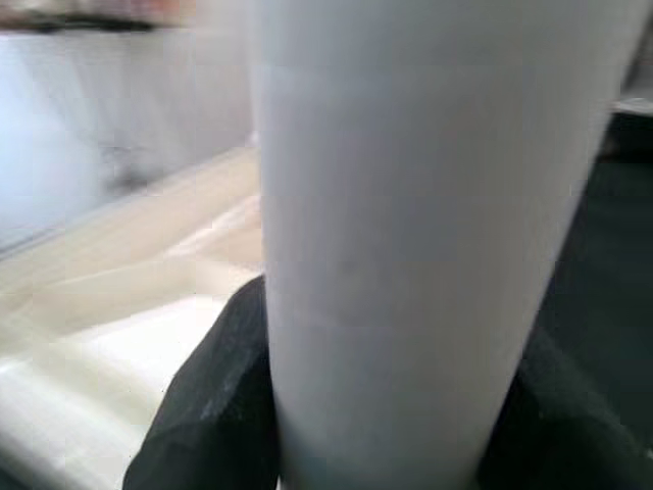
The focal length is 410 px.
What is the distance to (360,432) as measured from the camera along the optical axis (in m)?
0.05

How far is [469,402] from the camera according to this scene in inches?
2.12

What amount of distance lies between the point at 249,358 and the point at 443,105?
1.68 inches

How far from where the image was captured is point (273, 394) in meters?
0.06

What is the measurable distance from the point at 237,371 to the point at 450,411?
30 mm

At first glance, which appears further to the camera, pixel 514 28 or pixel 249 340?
pixel 249 340

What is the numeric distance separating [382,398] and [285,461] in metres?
0.02

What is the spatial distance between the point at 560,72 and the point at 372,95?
19mm

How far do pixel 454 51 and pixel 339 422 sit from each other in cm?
4.6

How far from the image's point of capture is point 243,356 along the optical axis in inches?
2.37

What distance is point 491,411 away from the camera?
0.190ft

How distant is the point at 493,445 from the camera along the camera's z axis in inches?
2.45

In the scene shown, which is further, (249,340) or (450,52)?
(249,340)

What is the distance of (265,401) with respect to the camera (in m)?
0.06

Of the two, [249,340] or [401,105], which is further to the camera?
[249,340]

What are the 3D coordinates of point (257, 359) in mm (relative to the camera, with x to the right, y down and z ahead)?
(-10, 18, 61)

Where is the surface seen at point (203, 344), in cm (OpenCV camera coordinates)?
(-1.9, 1.6, 6.3)

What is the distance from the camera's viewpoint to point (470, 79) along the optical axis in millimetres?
40

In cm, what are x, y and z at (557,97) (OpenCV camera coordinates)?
(2.4, -1.5, 4.2)

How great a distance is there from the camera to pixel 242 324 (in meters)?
0.07
